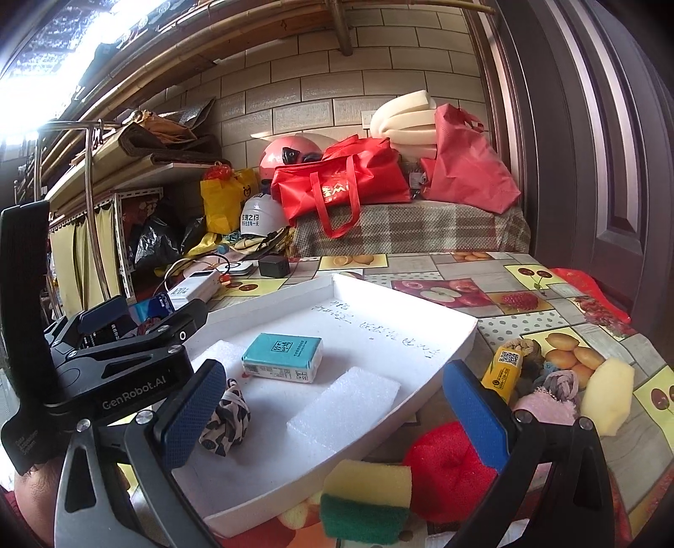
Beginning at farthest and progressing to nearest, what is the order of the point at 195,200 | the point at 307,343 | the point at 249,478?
the point at 195,200, the point at 307,343, the point at 249,478

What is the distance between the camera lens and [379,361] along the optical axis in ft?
0.86

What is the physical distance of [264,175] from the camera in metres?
0.84

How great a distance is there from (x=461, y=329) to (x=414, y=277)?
244 millimetres

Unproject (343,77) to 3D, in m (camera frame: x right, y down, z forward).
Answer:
(0.042, -0.888, 0.844)

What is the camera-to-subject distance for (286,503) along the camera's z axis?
113mm

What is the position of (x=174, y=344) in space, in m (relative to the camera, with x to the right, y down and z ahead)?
(-0.077, 0.028, 0.106)

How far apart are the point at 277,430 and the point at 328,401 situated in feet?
0.16

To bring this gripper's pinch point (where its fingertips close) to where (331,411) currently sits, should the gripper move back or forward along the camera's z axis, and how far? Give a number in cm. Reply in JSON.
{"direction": "forward", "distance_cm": 4.9}

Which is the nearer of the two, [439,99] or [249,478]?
[249,478]

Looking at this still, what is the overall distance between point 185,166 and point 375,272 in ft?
2.42

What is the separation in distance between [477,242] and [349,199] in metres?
0.38

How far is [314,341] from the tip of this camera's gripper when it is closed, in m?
0.13

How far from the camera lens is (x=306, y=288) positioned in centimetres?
39.5

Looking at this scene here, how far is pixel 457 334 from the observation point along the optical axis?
0.866 feet

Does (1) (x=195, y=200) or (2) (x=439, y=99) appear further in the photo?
(1) (x=195, y=200)

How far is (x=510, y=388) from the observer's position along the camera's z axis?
14.1 cm

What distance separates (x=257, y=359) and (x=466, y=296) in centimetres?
33.2

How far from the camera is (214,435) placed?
0.15 metres

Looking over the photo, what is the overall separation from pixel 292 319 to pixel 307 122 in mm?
938

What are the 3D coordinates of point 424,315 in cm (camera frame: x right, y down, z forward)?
(10.9, 3.5, 29.9)

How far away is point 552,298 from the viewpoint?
334 mm

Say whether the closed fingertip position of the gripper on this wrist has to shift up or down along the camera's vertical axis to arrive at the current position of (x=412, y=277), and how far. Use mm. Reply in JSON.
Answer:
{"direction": "up", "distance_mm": 53}

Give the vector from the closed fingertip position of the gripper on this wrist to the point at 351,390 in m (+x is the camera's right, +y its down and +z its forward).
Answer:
(0.013, 0.048, 0.070)

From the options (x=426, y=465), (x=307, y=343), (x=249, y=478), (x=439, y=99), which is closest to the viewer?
(x=426, y=465)

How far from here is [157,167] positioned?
637 millimetres

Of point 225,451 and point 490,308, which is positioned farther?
point 490,308
